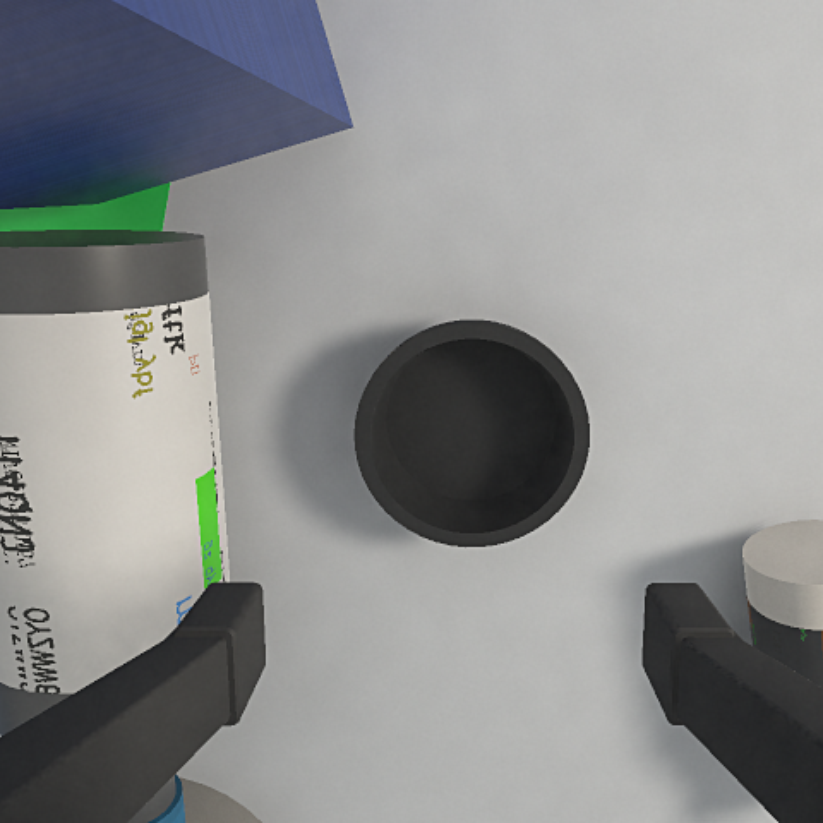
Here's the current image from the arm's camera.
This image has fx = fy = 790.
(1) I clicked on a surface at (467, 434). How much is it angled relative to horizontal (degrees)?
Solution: 0
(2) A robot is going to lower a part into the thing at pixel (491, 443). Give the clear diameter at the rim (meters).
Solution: 0.061
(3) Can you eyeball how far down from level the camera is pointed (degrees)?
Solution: 74
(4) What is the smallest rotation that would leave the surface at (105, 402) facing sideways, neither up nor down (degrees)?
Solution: 58
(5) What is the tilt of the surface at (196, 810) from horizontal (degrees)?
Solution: 90
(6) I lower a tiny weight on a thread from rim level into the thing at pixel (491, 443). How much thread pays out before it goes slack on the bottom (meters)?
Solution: 0.019
